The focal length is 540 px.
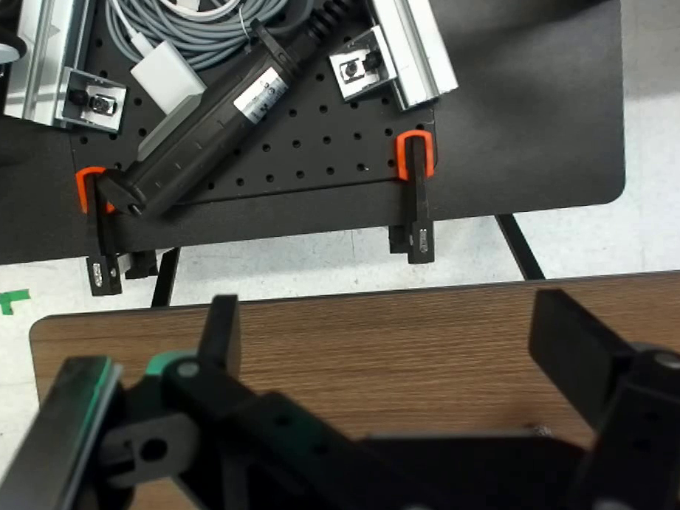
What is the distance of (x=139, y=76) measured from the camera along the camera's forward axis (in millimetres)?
436

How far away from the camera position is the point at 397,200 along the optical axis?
481mm

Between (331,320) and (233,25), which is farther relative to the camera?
(331,320)

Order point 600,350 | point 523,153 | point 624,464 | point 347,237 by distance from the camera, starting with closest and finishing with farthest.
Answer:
point 624,464 < point 600,350 < point 523,153 < point 347,237

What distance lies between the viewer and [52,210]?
469mm

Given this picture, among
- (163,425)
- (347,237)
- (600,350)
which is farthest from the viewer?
(347,237)

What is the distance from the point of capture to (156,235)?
18.81 inches

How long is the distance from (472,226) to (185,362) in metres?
1.149

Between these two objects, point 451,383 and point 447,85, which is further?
point 451,383

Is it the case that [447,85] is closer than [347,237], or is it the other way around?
[447,85]

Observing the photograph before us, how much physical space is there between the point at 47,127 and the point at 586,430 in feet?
1.833

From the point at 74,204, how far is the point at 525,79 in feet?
1.330

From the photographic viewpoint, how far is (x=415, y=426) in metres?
0.513

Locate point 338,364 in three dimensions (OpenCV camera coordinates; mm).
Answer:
(-2, 101, 503)

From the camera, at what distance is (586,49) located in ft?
1.527

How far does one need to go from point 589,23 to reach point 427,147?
16.7 cm

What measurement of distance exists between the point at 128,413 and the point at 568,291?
462 millimetres

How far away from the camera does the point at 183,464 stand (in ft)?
0.369

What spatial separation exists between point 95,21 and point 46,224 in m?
0.181

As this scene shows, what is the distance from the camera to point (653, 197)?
1.198 m

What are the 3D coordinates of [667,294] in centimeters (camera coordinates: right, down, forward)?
(28.6, 3.5, 49.9)

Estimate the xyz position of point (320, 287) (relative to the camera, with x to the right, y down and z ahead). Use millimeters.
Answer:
(-47, 74, 1227)

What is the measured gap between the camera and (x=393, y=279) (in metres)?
1.226
